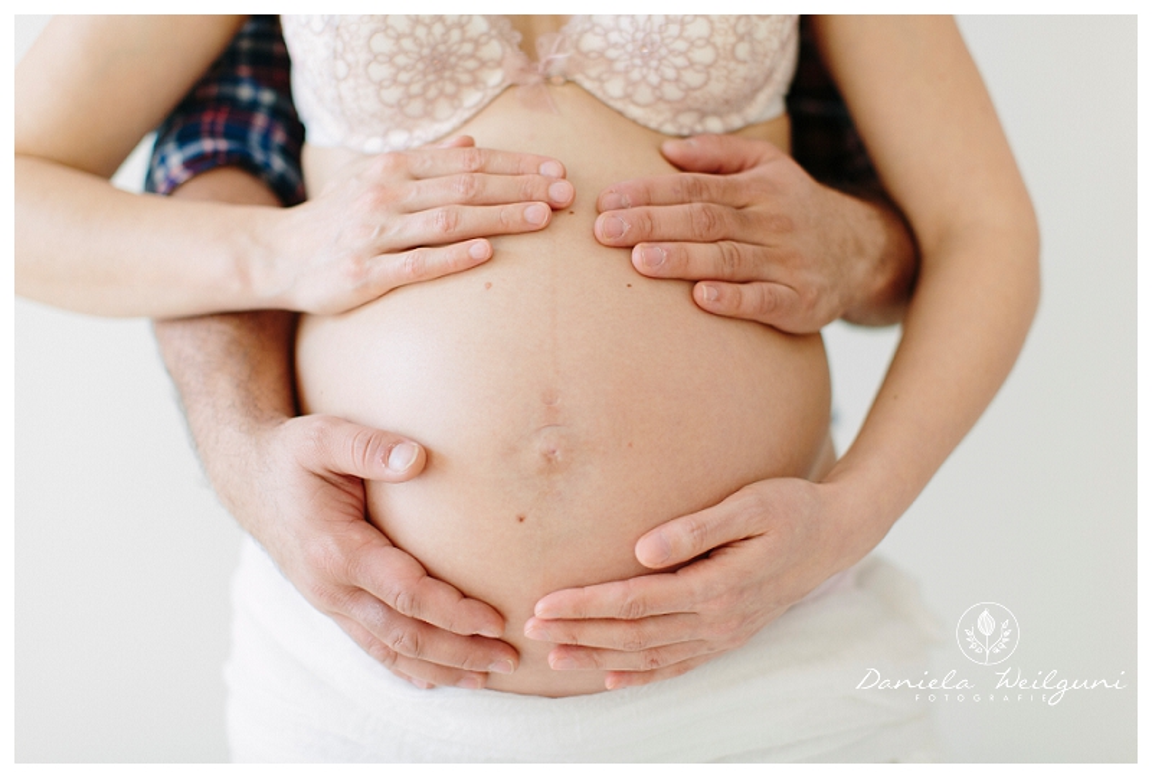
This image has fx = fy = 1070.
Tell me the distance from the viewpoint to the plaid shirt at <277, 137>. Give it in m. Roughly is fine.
0.72 m

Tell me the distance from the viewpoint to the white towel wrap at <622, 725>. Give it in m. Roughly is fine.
0.59 m

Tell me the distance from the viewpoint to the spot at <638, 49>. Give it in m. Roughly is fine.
0.61 m

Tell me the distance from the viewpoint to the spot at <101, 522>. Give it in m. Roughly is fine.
0.98 m

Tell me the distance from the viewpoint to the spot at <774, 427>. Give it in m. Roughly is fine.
0.58 m

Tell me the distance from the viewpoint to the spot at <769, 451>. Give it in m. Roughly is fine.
0.58 m

